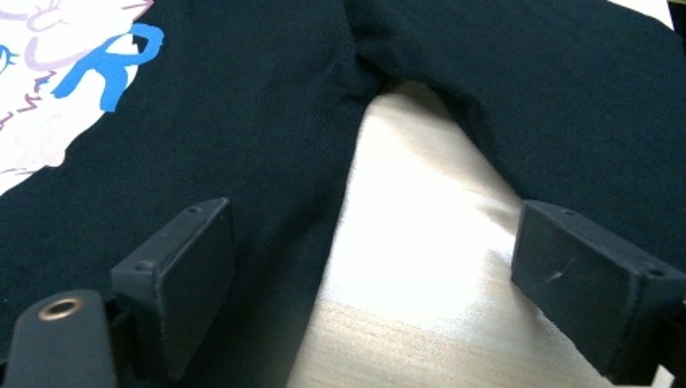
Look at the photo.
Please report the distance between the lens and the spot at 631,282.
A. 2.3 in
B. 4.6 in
A.

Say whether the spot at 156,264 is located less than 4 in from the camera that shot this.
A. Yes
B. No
A.

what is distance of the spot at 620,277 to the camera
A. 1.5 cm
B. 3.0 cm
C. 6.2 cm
C.

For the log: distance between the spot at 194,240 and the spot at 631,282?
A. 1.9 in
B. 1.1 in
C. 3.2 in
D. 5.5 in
C.

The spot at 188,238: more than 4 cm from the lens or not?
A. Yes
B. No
A.

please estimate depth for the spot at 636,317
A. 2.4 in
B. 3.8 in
A.

